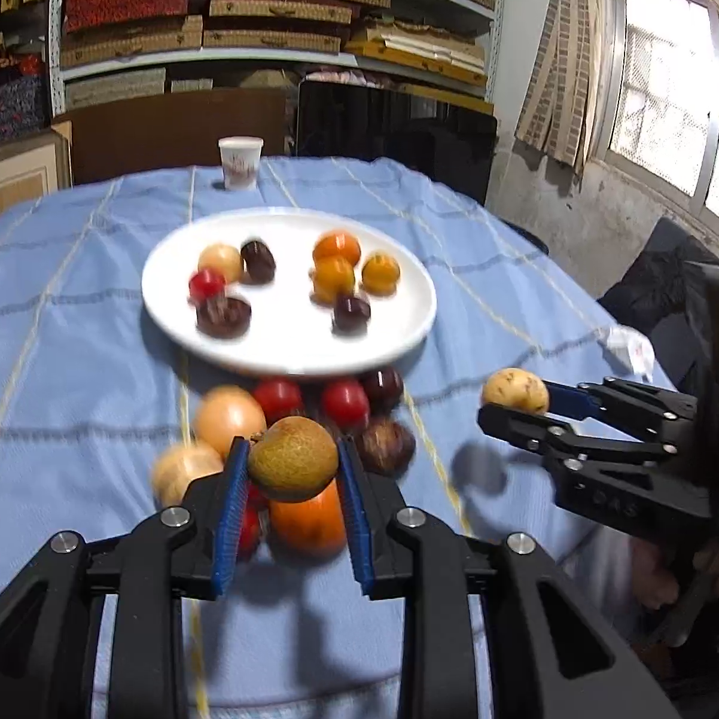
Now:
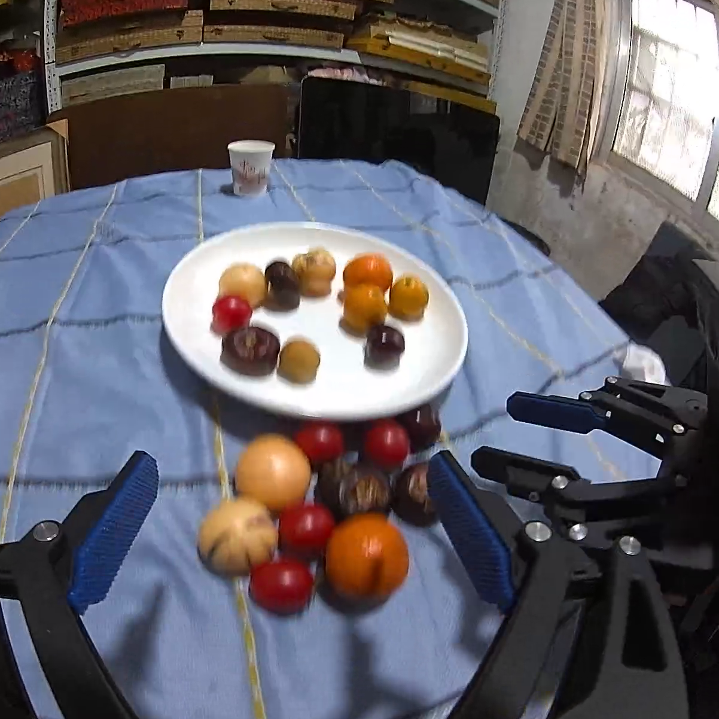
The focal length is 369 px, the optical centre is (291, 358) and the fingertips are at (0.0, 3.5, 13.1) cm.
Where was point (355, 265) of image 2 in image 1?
[323, 242]
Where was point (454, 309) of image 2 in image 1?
[425, 283]
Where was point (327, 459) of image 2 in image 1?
[284, 414]
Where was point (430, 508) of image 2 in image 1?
[386, 464]
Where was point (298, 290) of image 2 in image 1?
[273, 267]
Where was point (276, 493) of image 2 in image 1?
[229, 441]
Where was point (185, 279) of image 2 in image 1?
[164, 257]
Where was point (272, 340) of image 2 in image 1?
[242, 307]
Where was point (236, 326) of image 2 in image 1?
[210, 296]
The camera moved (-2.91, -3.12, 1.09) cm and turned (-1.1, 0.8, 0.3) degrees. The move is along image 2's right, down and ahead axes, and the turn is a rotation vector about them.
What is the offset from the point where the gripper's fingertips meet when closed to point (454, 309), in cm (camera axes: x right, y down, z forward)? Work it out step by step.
Same point in image 1: (425, 283)
Lens distortion: too large to triangulate
Depth ~ 30.8 cm
Right of the camera ~ 14.8 cm
Down from the camera ~ -4.4 cm
Offset = (right, down, depth) - fingertips = (14.8, -4.4, 30.8) - (0.0, 3.5, 13.1) = (14.8, -7.9, 17.7) cm
Between the fingers? no
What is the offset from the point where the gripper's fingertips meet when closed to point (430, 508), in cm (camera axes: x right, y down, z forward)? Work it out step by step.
Same point in image 1: (386, 464)
Lens distortion: too large to triangulate
Depth ~ 19.0 cm
Right of the camera ~ 8.0 cm
Down from the camera ~ 8.7 cm
Offset = (right, down, depth) - fingertips = (8.0, 8.7, 19.0) - (0.0, 3.5, 13.1) = (8.0, 5.2, 5.9) cm
Between the fingers? no
